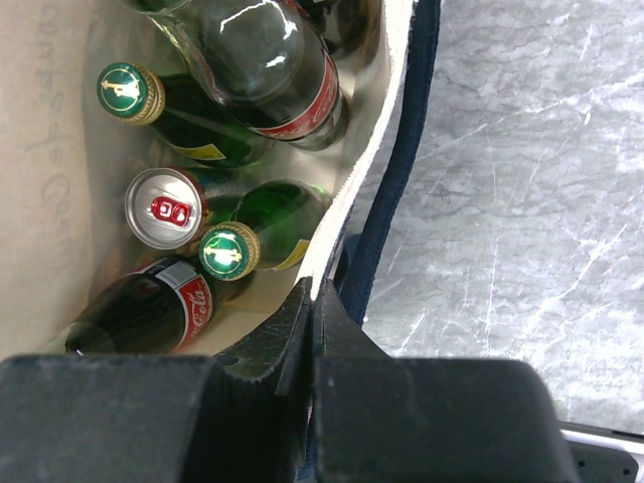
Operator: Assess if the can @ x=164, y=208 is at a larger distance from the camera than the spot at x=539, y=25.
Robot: no
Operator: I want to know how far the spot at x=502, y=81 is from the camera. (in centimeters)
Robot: 33.6 centimeters
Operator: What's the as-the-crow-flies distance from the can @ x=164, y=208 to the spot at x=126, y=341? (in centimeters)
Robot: 8.2 centimeters
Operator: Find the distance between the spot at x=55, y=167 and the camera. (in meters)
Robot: 0.213 meters
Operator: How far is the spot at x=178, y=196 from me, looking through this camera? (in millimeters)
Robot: 245 millimeters
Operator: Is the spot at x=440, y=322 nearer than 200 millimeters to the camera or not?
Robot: no
